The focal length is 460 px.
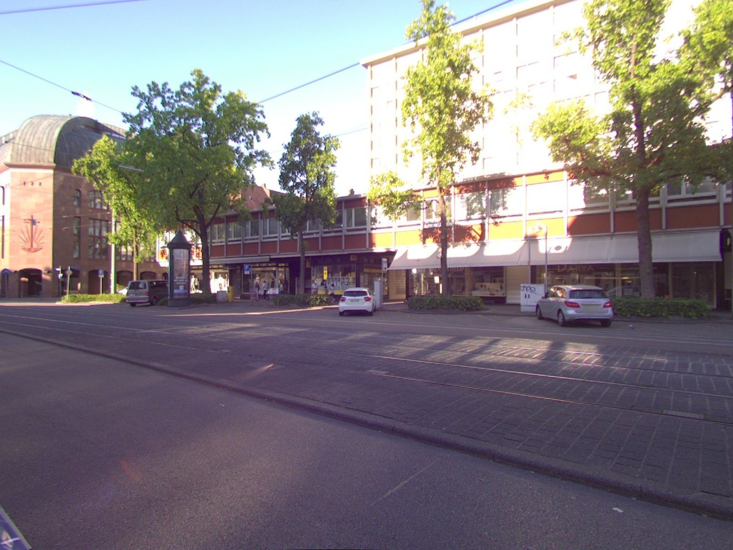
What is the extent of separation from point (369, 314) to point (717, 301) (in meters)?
17.7

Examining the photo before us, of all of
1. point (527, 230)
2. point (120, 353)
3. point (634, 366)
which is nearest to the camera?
point (634, 366)

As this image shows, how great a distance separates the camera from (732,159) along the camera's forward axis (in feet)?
56.3

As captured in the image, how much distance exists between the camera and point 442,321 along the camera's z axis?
2087cm

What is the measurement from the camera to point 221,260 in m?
43.1

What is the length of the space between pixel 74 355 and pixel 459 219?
25023 mm

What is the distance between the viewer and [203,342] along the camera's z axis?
10.6m

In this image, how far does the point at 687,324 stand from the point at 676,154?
6.29m

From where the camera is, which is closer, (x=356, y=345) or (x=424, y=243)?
(x=356, y=345)

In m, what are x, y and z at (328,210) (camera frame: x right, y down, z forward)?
(-2.64, -4.32, 31.56)

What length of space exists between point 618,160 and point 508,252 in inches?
375

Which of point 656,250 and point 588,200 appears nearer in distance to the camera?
point 656,250

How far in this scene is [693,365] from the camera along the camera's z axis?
7985mm

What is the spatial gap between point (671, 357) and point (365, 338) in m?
6.51

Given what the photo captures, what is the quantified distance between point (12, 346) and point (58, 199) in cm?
5585

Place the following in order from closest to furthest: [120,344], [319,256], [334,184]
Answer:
[120,344] < [334,184] < [319,256]

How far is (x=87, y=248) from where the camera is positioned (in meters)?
58.5

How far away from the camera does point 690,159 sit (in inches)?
698

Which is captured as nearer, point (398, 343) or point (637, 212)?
point (398, 343)

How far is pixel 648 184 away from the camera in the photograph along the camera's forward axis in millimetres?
19570

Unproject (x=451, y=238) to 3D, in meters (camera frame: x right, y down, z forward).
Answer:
(5.49, -2.31, 30.40)

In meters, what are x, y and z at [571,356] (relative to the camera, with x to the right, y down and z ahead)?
(3.81, 1.49, 8.83)

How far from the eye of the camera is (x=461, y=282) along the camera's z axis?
3234 centimetres
